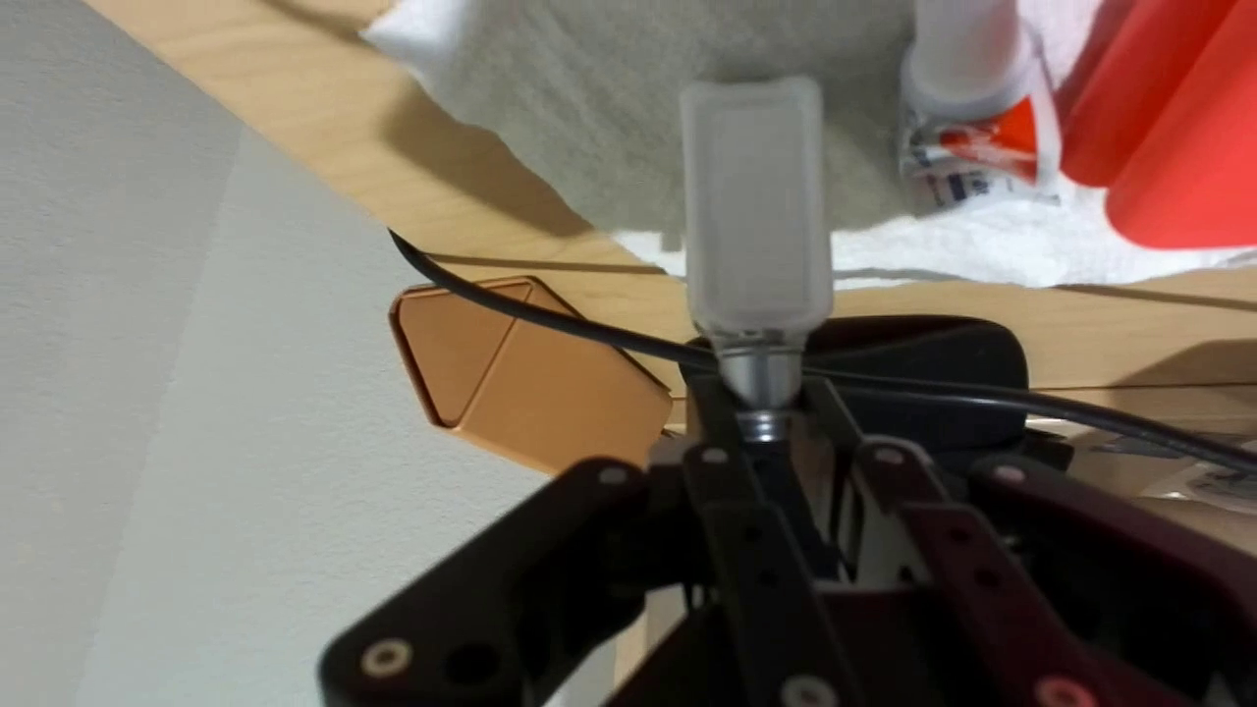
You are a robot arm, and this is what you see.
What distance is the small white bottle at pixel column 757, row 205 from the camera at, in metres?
0.159
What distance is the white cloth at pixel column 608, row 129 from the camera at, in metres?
0.186
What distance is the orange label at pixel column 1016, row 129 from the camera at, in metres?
0.146
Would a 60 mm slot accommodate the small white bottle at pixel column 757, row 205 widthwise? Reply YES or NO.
YES.
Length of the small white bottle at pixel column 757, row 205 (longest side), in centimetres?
7.9
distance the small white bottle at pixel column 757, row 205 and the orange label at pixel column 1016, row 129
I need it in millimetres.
53
